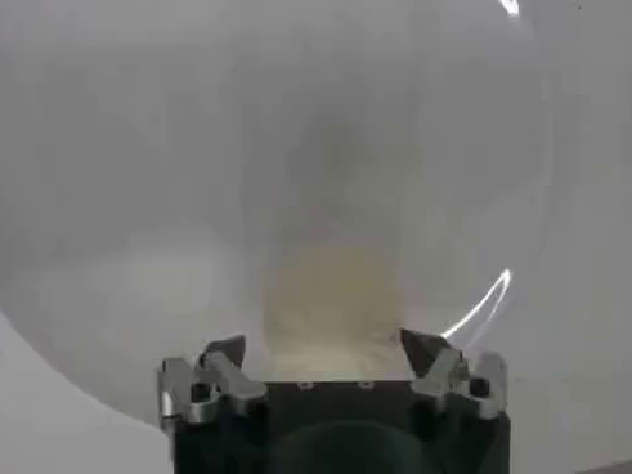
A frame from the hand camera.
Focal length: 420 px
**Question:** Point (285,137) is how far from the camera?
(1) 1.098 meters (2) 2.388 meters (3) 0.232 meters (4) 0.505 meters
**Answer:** 3

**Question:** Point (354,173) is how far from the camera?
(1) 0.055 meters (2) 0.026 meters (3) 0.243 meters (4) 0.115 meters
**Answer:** 3

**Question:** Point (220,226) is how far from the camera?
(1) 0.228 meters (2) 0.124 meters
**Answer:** 1

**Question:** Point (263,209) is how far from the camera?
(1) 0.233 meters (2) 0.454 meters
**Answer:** 1

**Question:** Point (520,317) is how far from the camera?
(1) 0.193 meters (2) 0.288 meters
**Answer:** 2

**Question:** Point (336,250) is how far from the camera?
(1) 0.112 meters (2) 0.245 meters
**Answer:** 2

